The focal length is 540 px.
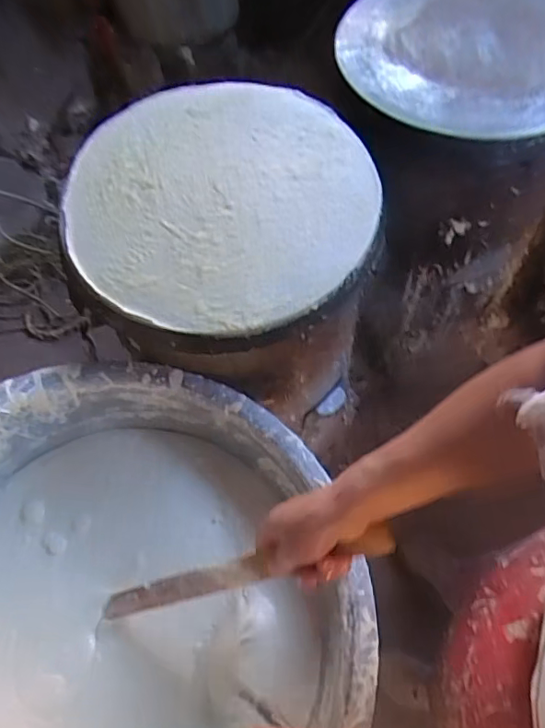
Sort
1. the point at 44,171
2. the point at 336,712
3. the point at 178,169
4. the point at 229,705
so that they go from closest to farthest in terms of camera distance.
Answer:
the point at 336,712, the point at 229,705, the point at 178,169, the point at 44,171

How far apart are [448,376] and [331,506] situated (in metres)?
0.903

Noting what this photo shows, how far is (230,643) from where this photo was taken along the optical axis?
582 mm

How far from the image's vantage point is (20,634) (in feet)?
1.971

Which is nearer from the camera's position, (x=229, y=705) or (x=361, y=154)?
(x=229, y=705)

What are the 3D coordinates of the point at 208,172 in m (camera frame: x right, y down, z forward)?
(-0.075, -0.224, 0.632)

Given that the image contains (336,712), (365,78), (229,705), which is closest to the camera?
(336,712)

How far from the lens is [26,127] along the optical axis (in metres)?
1.748

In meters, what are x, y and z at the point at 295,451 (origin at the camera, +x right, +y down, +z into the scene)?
(0.027, 0.099, 0.609)

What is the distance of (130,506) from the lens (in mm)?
659

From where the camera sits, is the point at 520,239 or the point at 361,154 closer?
the point at 361,154

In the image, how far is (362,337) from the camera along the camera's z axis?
1.160 metres

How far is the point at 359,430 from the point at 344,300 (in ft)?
2.730

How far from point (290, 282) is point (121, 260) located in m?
0.189

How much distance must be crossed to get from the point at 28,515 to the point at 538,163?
0.786 m

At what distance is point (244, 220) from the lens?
60.0cm

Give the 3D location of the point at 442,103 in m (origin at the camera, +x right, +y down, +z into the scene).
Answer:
(0.212, -0.324, 0.669)

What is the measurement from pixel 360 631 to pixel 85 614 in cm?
31.1

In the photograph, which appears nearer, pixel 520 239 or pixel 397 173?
pixel 397 173

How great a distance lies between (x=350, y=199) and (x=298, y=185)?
62 millimetres

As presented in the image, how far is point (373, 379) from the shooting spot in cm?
127.2

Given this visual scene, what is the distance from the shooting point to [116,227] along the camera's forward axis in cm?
61.7

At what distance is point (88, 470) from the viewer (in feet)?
2.231
